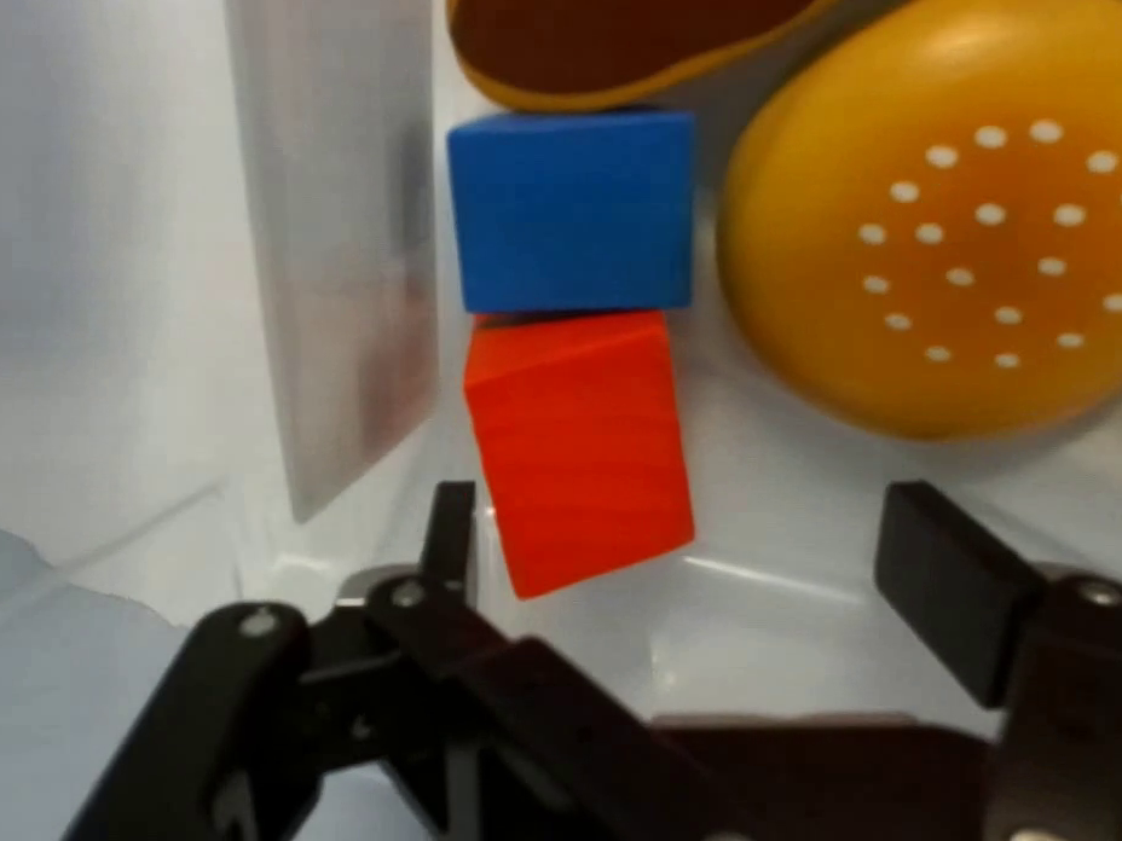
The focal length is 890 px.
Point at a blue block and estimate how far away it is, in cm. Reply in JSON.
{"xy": [573, 213], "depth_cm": 13.7}
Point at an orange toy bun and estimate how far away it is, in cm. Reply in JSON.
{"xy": [987, 213], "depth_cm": 12.0}
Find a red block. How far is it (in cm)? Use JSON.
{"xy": [584, 453], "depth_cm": 13.9}
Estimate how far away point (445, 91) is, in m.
0.154
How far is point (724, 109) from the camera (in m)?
0.147
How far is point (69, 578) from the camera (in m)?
0.309
